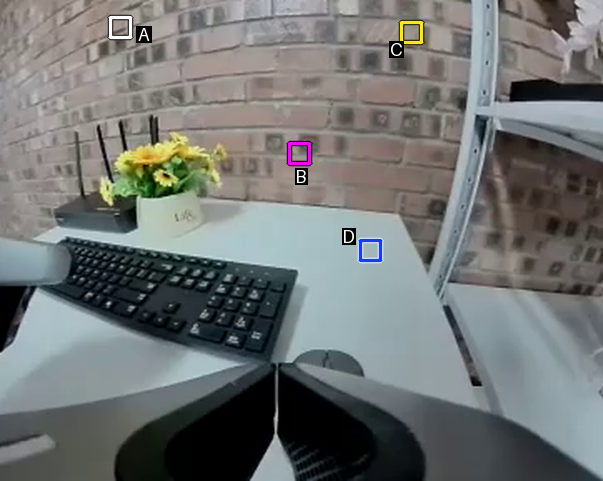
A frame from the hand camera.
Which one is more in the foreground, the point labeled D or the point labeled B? The point labeled D.
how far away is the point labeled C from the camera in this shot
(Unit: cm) 41 cm.
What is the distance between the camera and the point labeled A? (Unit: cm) 46 cm.
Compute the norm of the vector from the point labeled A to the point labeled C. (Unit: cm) 73 cm.
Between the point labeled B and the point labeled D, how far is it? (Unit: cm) 28 cm.
